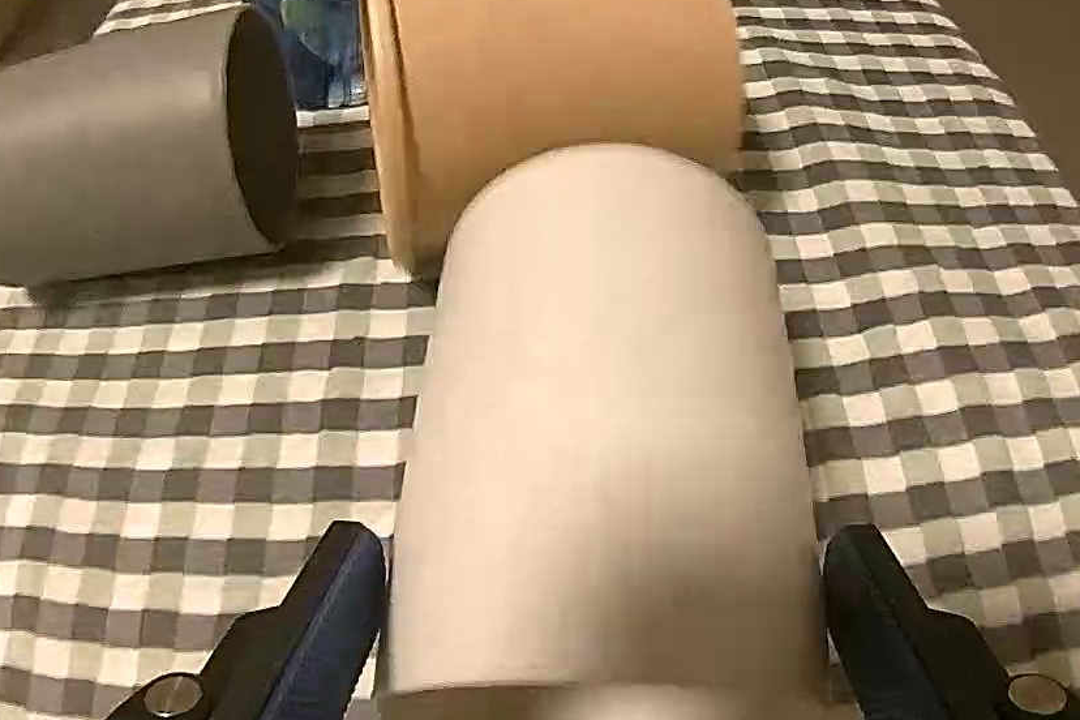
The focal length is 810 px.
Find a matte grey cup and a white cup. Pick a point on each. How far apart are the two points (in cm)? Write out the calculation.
Matte grey cup: pixel (110, 150), depth ≈ 17.2 cm
White cup: pixel (604, 455), depth ≈ 10.1 cm
Difference across the image ≈ 13.8 cm
Depth difference = 17.2 − 10.1 = 7.1 cm
Total distance = √(difference across the image² + depth difference²) = √(13.8² + 7.1²) = 15.5 cm
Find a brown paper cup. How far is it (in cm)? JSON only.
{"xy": [548, 84], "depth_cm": 17.0}
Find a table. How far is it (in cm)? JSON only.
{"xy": [136, 428], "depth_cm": 18.5}
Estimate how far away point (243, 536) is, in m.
0.169
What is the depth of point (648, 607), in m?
0.088
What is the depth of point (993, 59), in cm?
66.2
